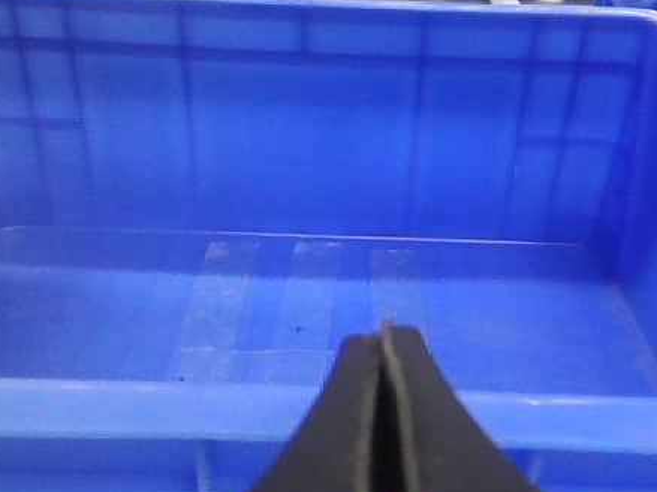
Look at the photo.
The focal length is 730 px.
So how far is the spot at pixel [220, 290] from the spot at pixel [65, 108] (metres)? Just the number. 0.140
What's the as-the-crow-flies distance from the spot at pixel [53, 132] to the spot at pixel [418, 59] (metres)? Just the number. 0.219
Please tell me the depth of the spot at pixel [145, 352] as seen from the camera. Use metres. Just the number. 0.382
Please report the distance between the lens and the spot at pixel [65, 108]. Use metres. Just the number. 0.434
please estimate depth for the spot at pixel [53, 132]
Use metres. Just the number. 0.443
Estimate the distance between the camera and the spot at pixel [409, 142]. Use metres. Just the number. 0.432
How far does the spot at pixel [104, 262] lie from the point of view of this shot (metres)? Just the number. 0.452
